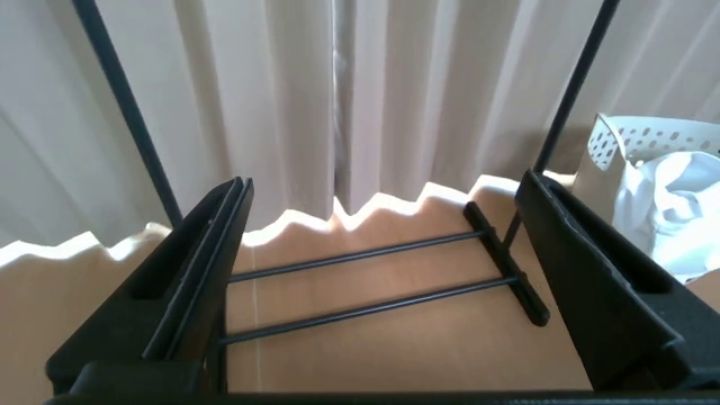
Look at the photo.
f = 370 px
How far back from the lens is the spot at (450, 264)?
40.0 inches
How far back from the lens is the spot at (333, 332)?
34.0 inches
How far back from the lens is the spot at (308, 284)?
37.9 inches
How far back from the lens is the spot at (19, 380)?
30.4 inches
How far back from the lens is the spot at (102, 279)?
38.4 inches
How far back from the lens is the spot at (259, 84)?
32.3 inches
